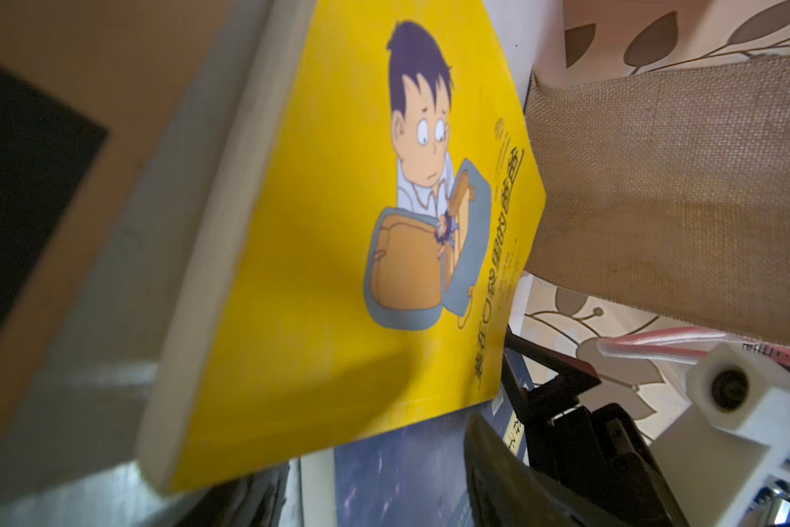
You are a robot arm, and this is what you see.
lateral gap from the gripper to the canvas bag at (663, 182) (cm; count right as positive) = 23
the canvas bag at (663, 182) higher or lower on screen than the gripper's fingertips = higher
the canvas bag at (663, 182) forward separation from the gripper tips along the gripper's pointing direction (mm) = 175
